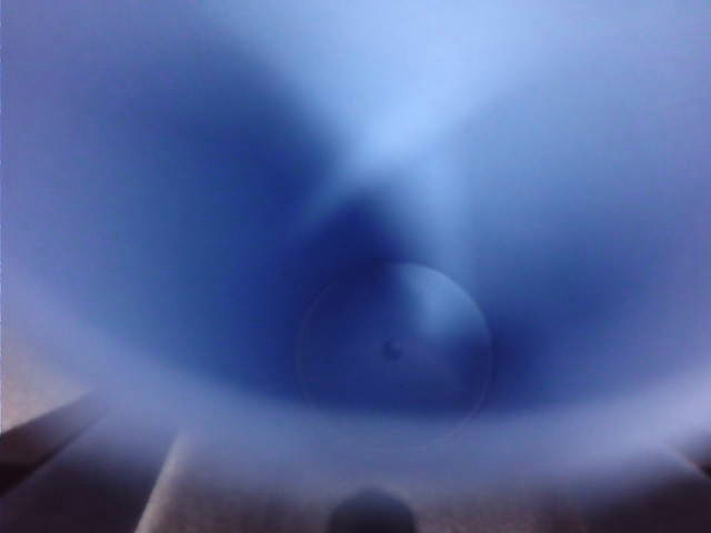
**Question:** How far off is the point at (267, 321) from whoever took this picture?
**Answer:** 13.5 cm.

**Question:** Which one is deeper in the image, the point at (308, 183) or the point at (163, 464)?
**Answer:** The point at (308, 183).

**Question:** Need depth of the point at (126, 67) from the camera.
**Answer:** 9.5 cm.

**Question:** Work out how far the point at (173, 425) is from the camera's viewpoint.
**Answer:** 9.4 cm.

